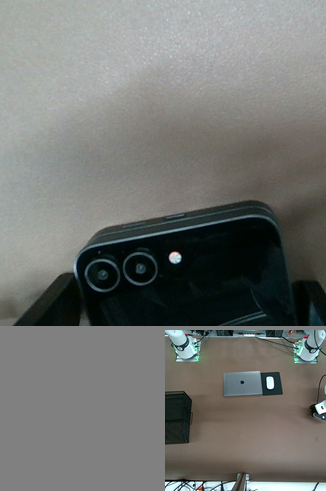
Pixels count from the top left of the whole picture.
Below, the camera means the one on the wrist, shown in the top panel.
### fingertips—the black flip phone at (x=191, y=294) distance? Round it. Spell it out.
Four centimetres.

